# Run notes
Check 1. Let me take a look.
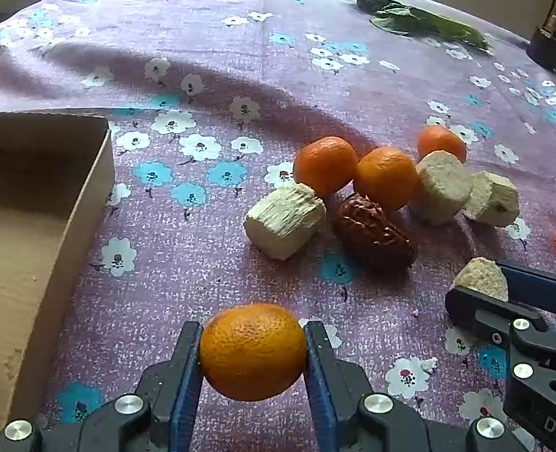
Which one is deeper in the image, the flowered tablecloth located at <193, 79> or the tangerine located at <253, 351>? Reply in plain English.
I think the flowered tablecloth.
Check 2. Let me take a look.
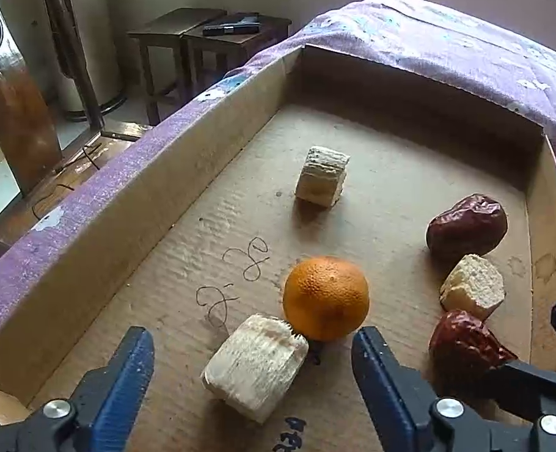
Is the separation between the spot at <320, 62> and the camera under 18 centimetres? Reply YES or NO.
NO
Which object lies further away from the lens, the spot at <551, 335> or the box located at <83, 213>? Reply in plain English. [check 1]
The box located at <83, 213>, it's more distant.
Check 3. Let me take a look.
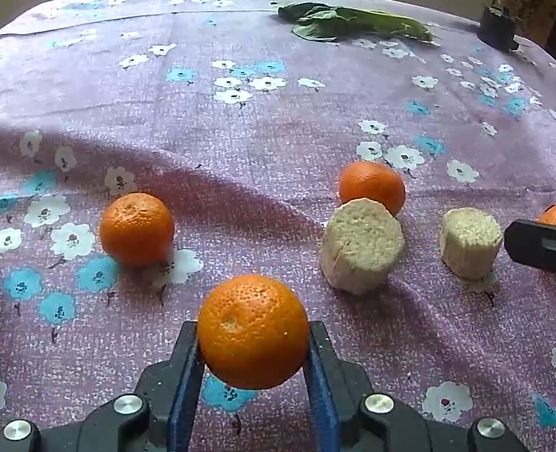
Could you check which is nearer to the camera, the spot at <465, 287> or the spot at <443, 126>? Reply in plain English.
The spot at <465, 287> is closer.
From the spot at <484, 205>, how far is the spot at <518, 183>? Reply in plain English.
Roughly 5.2 centimetres.
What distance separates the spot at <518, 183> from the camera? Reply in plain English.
The camera is 23.4 centimetres from the spot at <518, 183>.
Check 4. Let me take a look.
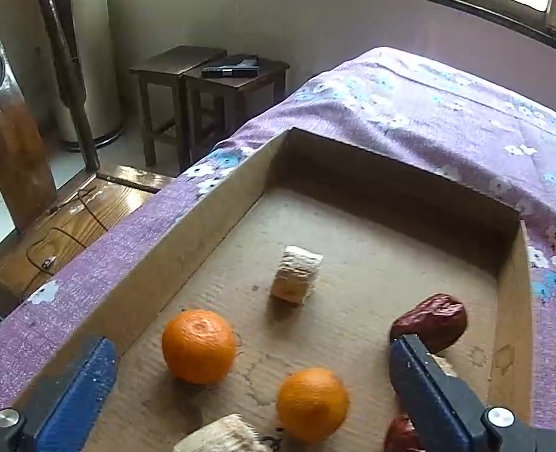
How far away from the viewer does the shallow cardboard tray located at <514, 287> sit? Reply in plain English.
Around 21.9 centimetres.
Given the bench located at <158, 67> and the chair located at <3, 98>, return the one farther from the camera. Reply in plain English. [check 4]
The bench, by depth.
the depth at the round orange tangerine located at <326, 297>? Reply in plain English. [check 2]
Roughly 13.0 centimetres from the viewpoint.
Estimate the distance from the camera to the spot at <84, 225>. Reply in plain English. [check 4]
Approximately 63.2 centimetres.
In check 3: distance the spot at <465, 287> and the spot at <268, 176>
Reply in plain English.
About 12.2 centimetres apart.
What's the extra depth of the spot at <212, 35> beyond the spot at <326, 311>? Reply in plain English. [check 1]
By about 15.9 centimetres.
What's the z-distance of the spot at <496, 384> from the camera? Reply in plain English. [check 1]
It's about 14.8 centimetres away.
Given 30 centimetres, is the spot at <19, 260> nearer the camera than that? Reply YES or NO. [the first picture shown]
YES
